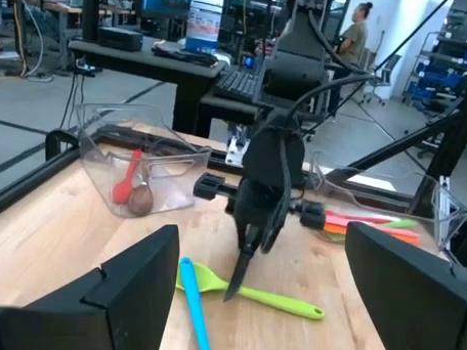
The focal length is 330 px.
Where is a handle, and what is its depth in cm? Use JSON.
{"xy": [282, 302], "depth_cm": 40.5}
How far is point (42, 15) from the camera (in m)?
4.381
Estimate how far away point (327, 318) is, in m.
0.410
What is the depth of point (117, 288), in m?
0.065
